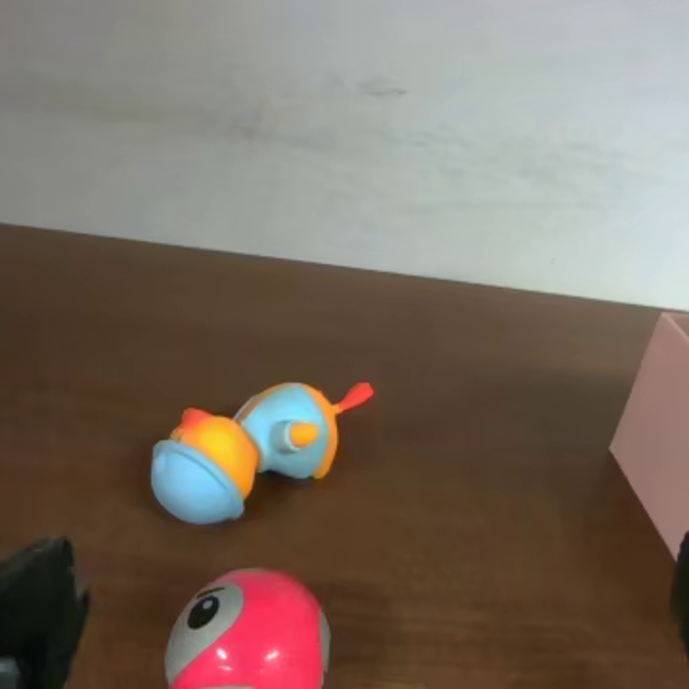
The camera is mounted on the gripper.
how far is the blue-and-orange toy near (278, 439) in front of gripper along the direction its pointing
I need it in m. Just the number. 0.203
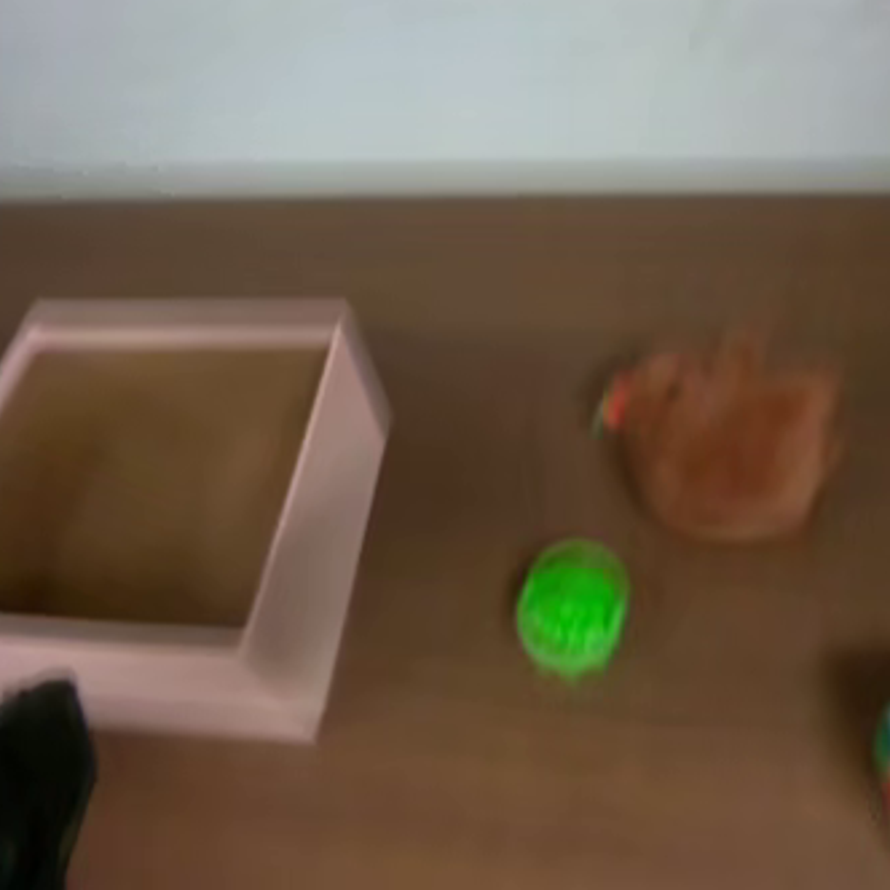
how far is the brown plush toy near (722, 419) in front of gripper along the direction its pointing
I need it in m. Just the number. 0.318
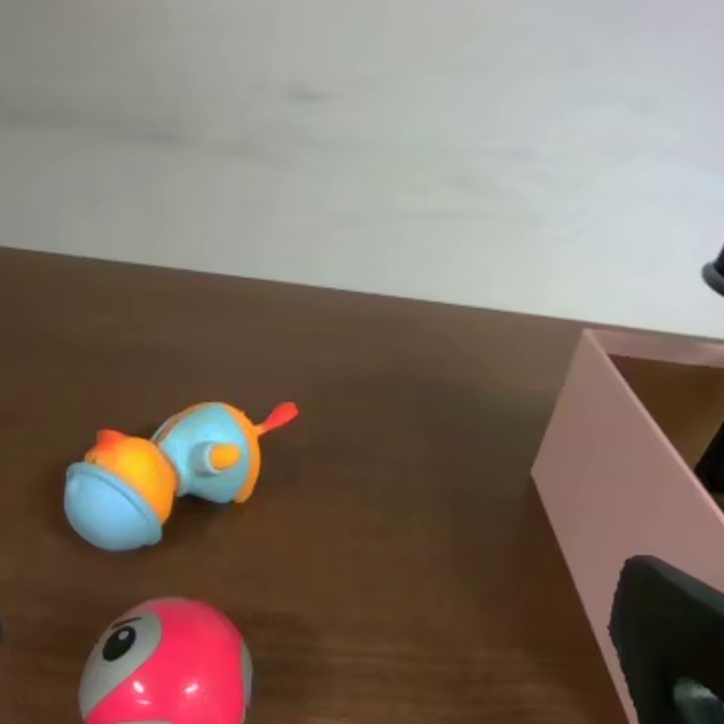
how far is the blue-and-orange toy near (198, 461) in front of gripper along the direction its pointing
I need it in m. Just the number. 0.203
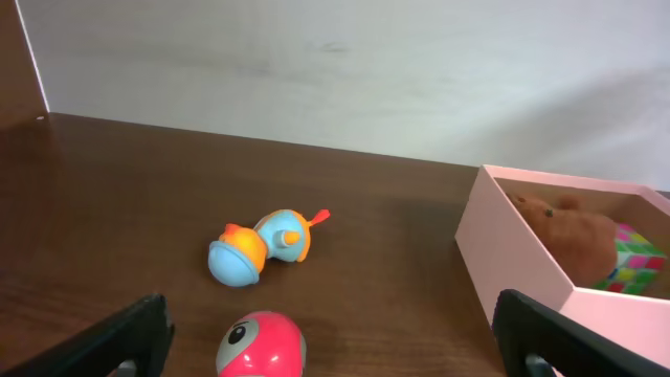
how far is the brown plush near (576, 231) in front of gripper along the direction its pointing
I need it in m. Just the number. 0.202
